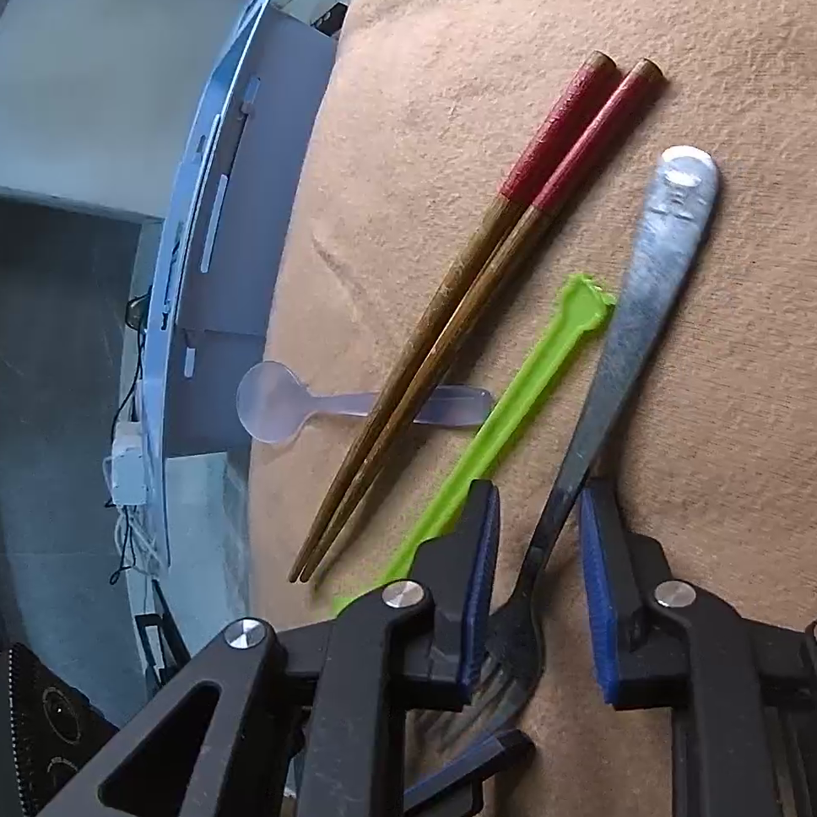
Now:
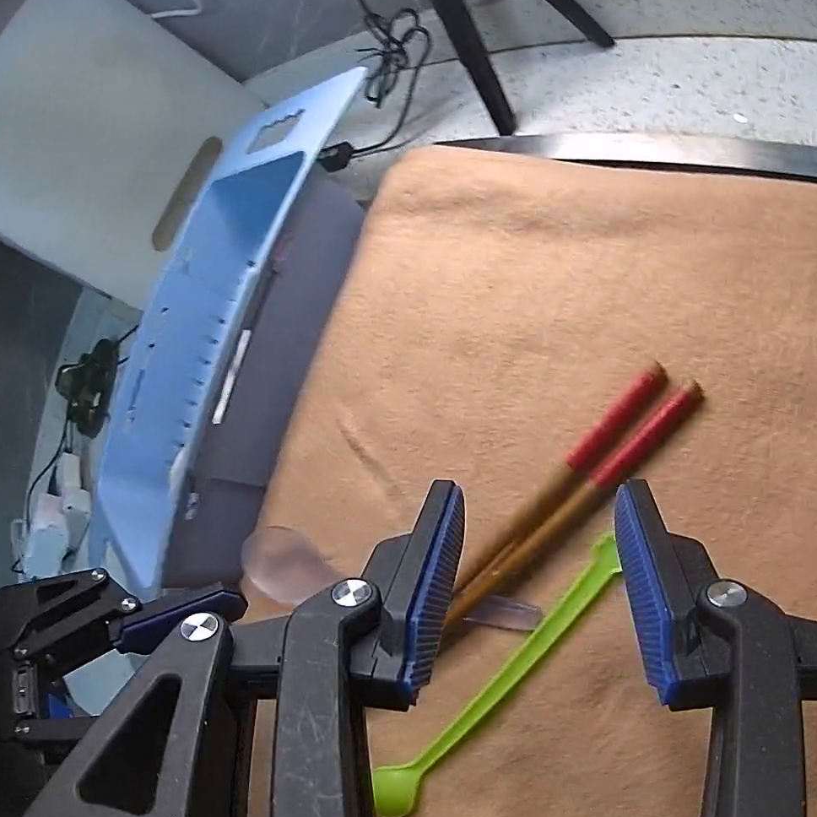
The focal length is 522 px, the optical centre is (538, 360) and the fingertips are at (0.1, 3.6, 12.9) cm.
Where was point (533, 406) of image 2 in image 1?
[477, 149]
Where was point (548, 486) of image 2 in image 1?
[483, 229]
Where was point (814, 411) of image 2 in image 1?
out of view
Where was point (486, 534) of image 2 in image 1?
[428, 306]
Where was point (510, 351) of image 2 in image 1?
[454, 103]
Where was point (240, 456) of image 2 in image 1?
[235, 304]
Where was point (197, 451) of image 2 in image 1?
[182, 301]
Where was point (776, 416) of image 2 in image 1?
[767, 81]
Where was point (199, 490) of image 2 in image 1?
[195, 345]
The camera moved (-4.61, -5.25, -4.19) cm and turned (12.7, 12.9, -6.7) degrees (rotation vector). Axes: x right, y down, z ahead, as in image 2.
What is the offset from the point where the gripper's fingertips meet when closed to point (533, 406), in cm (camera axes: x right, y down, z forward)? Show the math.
Match in image 1: (477, 149)
Lens distortion: small
Without the rotation = (477, 149) rotated by (-12.7, -12.9, 6.7) degrees = (379, 256)
Shift in x = 379 - 533 = -154 px
Pixels from centre = 379 - 538 = -159 px
Depth = (focal length · move right - pixels from centre · move ahead) / shift = (522 · (-4.61) - (-159) · (-4.19)) / (-154) = (-2406.42 - 666.21) / (-154) = -3072.63 / (-154) = 20.0 cm
Right of the camera = (x - centre x) · depth / focal length = (533 - 538) · 20.0 / 522 = -0.2 cm
Down from the camera = (y - centre y) · depth / focal length = (406 - 360) · 20.0 / 522 = 1.8 cm
Offset = (right, down, depth) - fingertips = (-0.2, 1.8, 20.0) - (0.1, 3.6, 12.9) = (-0.3, -1.8, 7.1) cm
Is that point where the fingertips would close? no
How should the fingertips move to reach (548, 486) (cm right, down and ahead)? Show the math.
Match in image 1: (483, 229)
Lens distortion: small
Without the rotation = (483, 229) rotated by (-12.7, -12.9, 6.7) degrees = (372, 332)
Shift in x = 372 - 548 = -176 px
Pixels from centre = 372 - 538 = -166 px
Depth = (focal length · move right - pixels from centre · move ahead) / shift = (522 · (-4.61) - (-166) · (-4.19)) / (-176) = (-2406.42 - 695.54) / (-176) = -3101.96 / (-176) = 17.6 cm
Right of the camera = (x - centre x) · depth / focal length = (548 - 538) · 17.6 / 522 = 0.3 cm
Down from the camera = (y - centre y) · depth / focal length = (486 - 360) · 17.6 / 522 = 4.2 cm
Offset = (right, down, depth) - fingertips = (0.3, 4.2, 17.6) - (0.1, 3.6, 12.9) = (0.2, 0.6, 4.7) cm
Is that point where the fingertips would close? no
